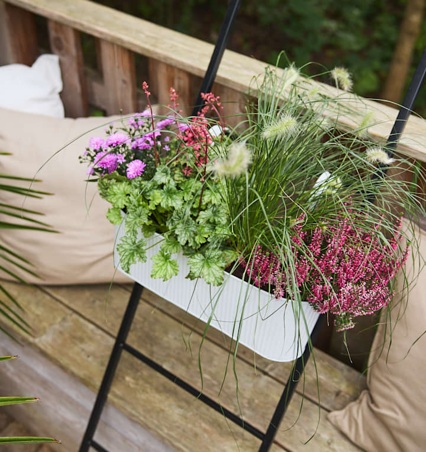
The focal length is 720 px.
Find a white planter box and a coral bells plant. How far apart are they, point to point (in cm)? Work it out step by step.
White planter box: pixel (229, 305), depth ≈ 127.8 cm
Coral bells plant: pixel (165, 189), depth ≈ 125.3 cm
Offset across the image ≈ 23.3 cm
Depth offset = 127.8 - 125.3 = 2.5 cm
Straight-line distance = sqrt(offset across the image^2 + depth offset^2) = sqrt(23.3^2 + 2.5^2) = 23.4 cm
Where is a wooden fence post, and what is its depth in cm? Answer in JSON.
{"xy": [70, 68], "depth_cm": 193.3}
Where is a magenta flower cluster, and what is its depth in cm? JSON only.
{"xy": [335, 268], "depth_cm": 119.0}
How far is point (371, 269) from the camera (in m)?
1.21
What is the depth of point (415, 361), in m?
1.39
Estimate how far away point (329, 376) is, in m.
1.68
